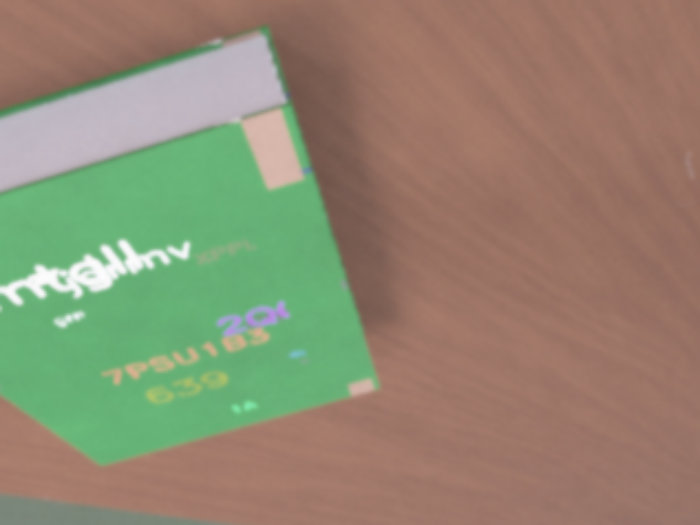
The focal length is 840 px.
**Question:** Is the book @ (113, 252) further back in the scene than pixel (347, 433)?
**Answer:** No.

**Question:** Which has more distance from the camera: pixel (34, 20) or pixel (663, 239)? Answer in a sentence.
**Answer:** I think pixel (663, 239).

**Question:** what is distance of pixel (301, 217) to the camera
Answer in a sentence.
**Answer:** I'd estimate 23.4 centimeters.

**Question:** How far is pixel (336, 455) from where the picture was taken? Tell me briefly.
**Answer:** About 49.8 centimeters.

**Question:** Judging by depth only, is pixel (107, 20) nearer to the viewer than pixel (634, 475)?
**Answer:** Yes.

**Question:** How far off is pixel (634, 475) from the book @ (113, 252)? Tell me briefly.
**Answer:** roughly 59.8 centimeters

